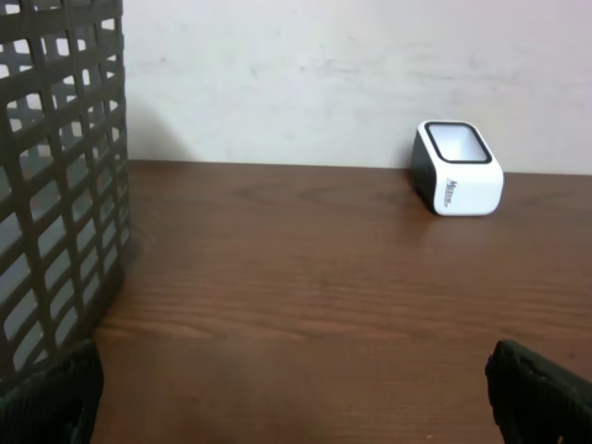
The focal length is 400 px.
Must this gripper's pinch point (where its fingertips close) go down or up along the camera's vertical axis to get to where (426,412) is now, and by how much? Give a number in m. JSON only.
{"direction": "down", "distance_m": 0.097}

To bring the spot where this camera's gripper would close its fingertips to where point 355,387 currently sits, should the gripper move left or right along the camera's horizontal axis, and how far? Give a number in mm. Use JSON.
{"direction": "right", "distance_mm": 45}

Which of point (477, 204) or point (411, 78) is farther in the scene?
point (411, 78)

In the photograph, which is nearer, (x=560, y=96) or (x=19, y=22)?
(x=19, y=22)

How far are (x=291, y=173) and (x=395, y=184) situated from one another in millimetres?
153

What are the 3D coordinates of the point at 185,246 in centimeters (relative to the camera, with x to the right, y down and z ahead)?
(-11.8, 2.6, 42.8)

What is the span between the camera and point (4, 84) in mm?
167

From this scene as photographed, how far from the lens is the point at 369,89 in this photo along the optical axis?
1.894 ft

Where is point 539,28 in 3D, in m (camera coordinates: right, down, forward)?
(0.332, -0.264, 0.546)

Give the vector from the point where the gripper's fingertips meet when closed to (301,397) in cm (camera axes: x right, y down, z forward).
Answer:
(0.6, 8.9, 18.4)

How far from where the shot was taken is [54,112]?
8.18 inches

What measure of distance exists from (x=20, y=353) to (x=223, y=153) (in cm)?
44.9

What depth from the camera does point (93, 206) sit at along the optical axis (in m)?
0.268

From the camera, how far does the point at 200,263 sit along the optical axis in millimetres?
404

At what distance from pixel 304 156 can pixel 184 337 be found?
37.6 cm

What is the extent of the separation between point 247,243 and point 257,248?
0.014 meters

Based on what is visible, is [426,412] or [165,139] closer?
[426,412]

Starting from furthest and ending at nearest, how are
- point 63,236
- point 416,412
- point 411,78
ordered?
point 411,78, point 416,412, point 63,236

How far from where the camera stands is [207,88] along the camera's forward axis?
568mm

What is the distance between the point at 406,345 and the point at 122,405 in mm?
215

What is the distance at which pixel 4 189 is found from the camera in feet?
0.575

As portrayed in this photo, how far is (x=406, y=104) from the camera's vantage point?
0.590m

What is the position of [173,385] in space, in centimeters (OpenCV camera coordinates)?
(-8.7, 11.6, 28.1)

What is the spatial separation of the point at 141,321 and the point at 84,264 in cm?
8.6

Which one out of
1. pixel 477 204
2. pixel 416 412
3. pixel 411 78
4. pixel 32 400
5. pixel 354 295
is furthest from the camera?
pixel 411 78

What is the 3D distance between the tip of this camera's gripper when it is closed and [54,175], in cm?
18.4

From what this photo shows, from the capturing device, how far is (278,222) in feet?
1.576
